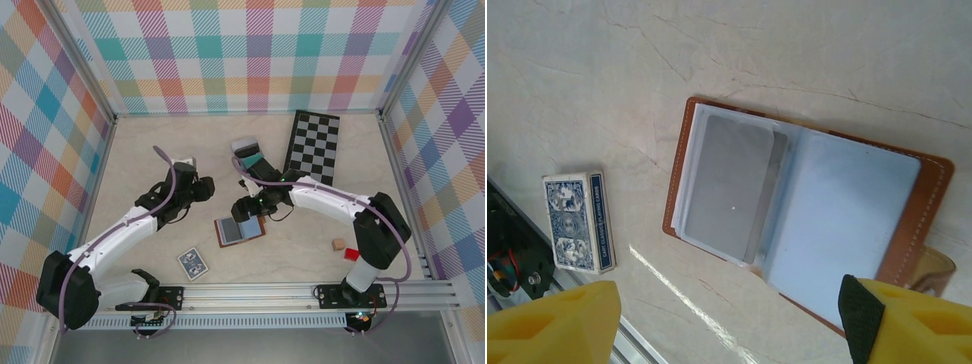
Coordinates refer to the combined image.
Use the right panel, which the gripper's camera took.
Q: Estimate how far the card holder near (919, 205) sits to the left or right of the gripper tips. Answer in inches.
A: right: 3.4 inches
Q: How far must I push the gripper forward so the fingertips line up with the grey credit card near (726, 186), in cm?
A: 10.3 centimeters
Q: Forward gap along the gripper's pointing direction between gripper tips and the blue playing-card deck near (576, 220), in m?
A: 0.152 meters
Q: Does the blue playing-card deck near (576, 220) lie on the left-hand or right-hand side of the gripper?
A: left
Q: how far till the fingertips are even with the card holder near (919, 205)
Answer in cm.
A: 4.7 centimeters
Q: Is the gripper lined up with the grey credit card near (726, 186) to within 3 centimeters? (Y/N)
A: Y
